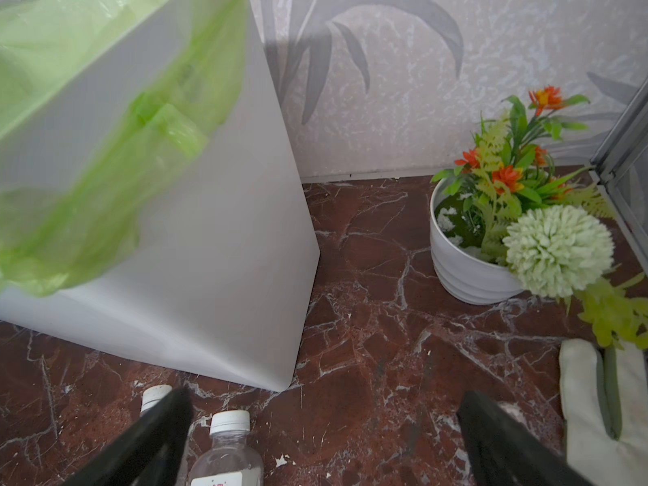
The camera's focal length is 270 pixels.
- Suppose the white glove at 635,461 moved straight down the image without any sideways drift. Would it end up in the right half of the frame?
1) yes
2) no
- 1) yes
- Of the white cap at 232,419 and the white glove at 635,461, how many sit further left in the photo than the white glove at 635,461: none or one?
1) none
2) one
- 2) one
